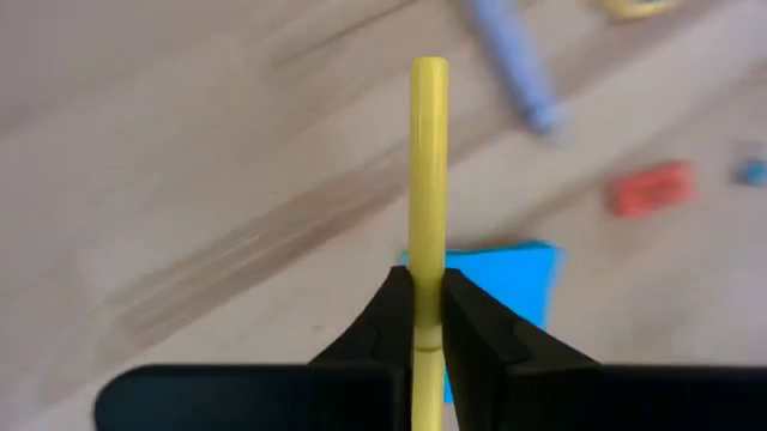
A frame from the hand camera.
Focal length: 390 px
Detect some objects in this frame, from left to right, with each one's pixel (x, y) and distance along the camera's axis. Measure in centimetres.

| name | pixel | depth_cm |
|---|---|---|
| small blue object | [521, 277] | 18.2 |
| blue marker | [521, 72] | 17.7 |
| red block | [638, 194] | 19.9 |
| small blue object | [753, 171] | 22.1 |

